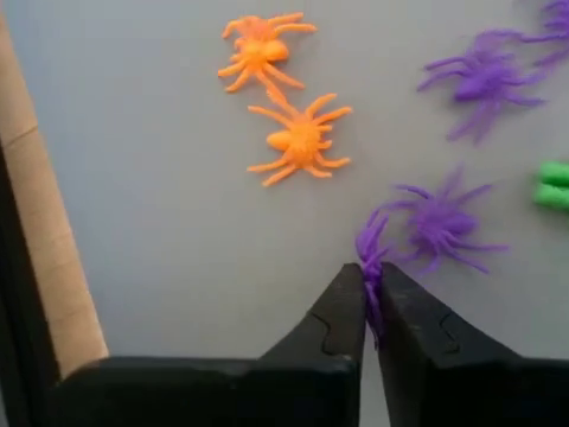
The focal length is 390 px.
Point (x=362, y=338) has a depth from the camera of 70 millimeters.
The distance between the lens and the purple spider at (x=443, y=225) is 101 millimeters.
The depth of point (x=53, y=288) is 140 millimeters.
